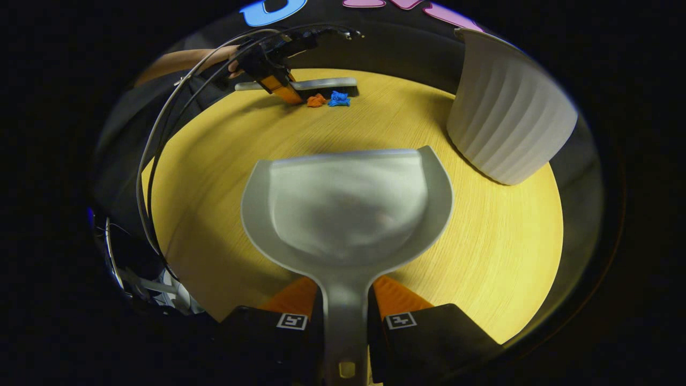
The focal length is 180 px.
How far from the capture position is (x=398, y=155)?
0.168 meters

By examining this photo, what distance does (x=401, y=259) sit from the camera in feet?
0.380

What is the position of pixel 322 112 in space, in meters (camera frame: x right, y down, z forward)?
(-0.037, -0.163, 0.258)

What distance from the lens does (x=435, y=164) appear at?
5.77 inches

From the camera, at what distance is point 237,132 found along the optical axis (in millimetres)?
257

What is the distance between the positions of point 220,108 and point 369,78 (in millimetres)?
460

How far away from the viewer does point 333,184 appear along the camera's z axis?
6.64 inches

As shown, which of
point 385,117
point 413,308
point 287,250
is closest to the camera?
point 413,308

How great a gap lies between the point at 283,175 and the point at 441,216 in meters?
0.163

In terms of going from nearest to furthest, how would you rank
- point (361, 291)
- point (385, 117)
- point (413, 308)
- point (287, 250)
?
1. point (413, 308)
2. point (361, 291)
3. point (287, 250)
4. point (385, 117)

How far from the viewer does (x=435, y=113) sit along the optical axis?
255mm

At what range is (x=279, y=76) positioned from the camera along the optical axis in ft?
0.625

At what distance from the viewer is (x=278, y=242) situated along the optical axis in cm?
14.4

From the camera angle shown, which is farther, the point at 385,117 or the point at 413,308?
the point at 385,117

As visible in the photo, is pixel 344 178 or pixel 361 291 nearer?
pixel 361 291

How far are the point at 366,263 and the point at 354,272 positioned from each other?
17 millimetres

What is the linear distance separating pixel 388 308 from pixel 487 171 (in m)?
0.218

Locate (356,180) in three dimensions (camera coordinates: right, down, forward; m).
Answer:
(0.012, -0.019, 0.167)

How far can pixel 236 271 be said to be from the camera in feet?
0.454

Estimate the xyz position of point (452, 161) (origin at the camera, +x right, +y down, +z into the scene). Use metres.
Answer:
(0.147, -0.056, 0.195)

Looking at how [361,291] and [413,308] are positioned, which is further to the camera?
[361,291]

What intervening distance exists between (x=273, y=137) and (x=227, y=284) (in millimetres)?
236

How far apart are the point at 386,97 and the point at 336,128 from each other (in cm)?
15.7
